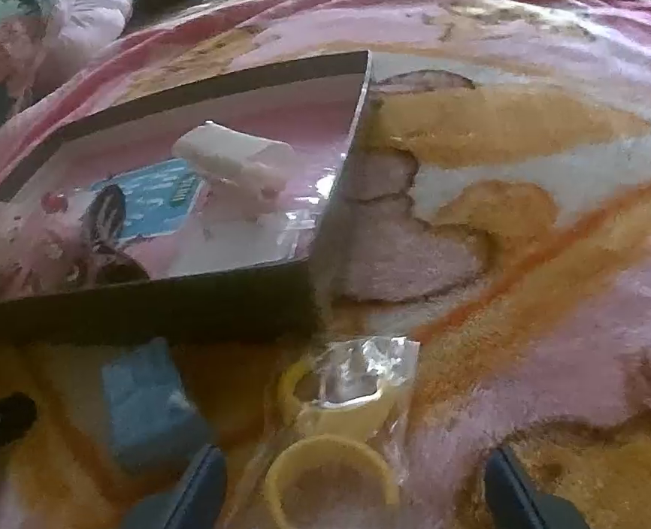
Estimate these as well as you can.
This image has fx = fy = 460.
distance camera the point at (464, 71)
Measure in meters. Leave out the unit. 0.339
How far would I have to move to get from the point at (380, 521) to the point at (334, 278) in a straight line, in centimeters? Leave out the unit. 9.5
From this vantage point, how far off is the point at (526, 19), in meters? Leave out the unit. 0.435
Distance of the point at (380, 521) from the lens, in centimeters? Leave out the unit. 11.2
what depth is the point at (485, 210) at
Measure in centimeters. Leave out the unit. 20.8
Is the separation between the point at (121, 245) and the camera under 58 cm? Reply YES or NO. YES
